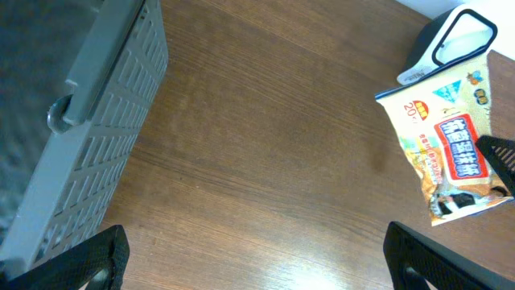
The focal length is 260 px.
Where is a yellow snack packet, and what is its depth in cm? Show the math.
Pixel: (437, 108)
Edge pixels: (430, 74), (488, 207)
Size in the image = √((488 - 430)² + (207 - 74)²) = 145 px
Physical size ≈ 19.1 cm
Distance = focal length × physical size / size in the image = 260 × 19.1 / 145 = 34.2 cm
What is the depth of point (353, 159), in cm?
46.0
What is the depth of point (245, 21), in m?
0.430
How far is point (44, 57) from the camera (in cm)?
35.8
